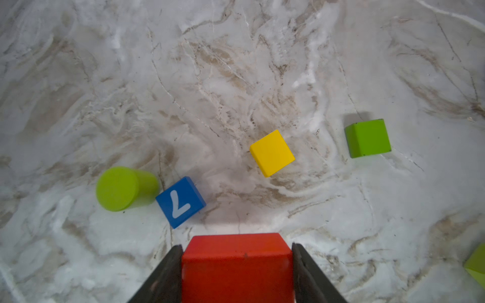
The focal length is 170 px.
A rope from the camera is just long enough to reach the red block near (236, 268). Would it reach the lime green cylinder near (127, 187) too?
No

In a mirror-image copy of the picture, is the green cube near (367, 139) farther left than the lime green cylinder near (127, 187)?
Yes

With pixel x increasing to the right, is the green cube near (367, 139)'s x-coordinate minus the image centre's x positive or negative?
Positive

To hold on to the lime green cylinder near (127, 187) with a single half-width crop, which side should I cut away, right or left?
Right

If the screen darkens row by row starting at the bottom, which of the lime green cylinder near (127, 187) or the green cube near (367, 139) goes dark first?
The lime green cylinder

